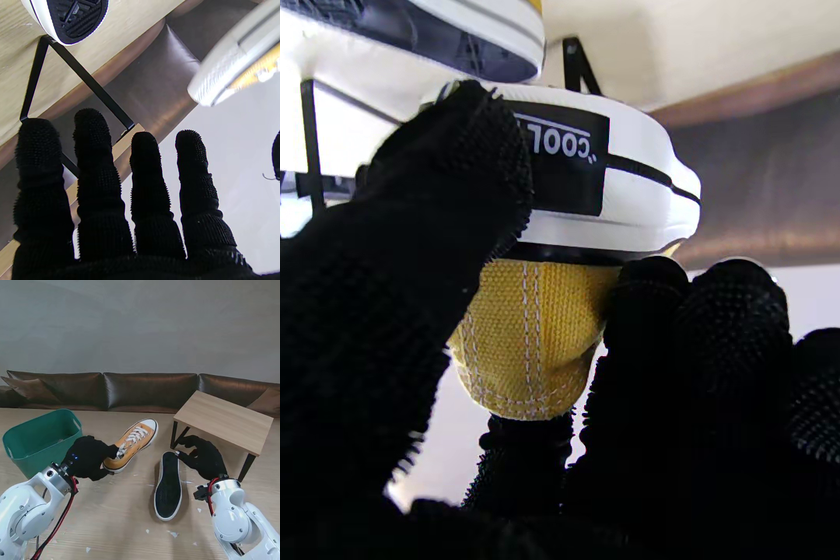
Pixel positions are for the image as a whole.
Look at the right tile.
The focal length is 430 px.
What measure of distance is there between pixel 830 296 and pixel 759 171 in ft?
0.535

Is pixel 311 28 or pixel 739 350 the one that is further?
pixel 311 28

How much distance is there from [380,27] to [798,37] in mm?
355

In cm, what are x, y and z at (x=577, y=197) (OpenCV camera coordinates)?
(0.5, -2.0, 10.5)

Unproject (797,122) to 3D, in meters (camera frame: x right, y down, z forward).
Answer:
(0.259, -0.172, 0.445)

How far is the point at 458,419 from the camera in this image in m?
0.834

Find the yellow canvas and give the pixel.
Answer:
(531, 334)

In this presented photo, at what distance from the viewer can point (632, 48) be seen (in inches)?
16.53

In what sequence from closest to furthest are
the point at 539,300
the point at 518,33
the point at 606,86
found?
1. the point at 539,300
2. the point at 518,33
3. the point at 606,86

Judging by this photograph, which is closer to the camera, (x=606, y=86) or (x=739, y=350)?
(x=739, y=350)

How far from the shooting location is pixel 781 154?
458 millimetres

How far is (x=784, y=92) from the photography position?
450 mm

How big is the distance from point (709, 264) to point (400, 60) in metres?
0.408

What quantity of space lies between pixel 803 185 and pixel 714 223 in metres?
0.111

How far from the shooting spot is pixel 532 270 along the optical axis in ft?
0.348

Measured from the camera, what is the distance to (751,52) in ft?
1.366

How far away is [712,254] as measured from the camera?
1.731 ft

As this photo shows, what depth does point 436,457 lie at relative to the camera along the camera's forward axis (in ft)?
2.927
